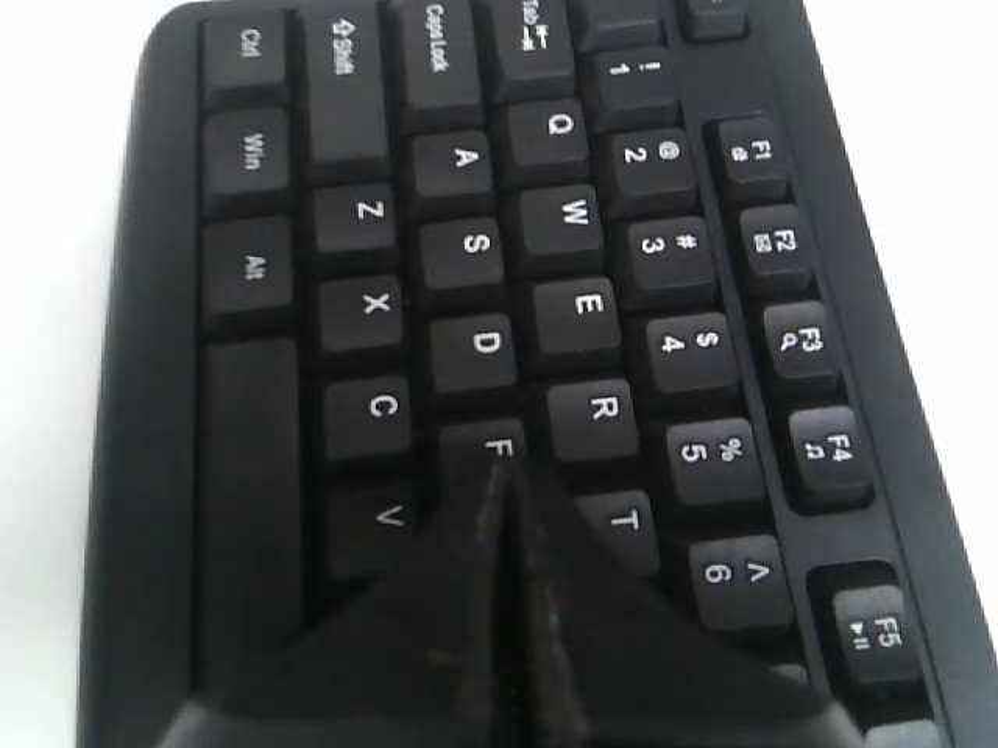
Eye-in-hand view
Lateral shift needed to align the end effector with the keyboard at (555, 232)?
0.010 meters right
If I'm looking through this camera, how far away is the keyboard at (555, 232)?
0.141 meters
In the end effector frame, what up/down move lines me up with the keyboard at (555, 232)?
0.043 meters up
